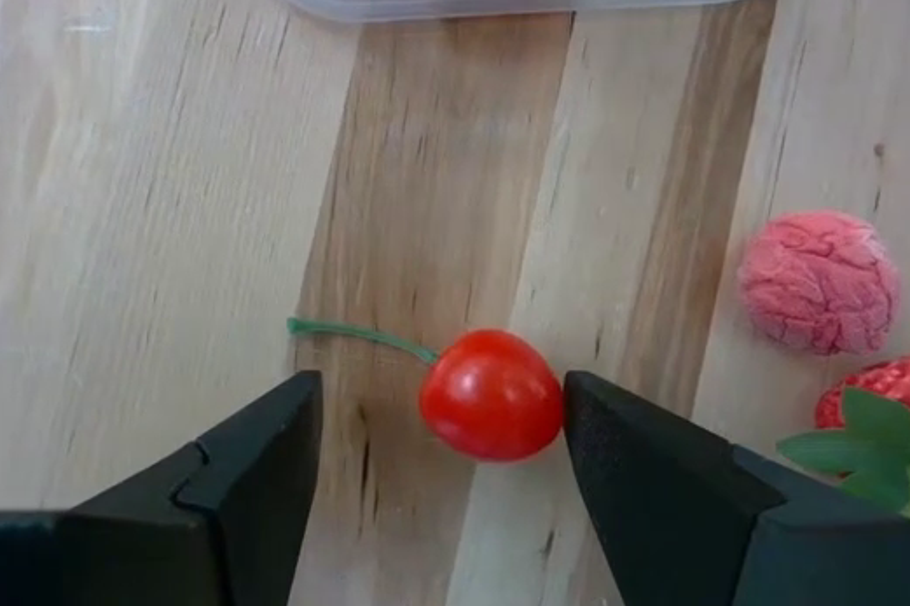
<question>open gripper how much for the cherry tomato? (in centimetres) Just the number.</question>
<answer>2.5</answer>
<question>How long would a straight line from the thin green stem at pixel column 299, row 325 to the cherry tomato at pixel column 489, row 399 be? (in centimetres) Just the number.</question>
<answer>4.1</answer>
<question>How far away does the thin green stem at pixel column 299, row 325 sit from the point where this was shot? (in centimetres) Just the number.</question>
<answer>11.4</answer>
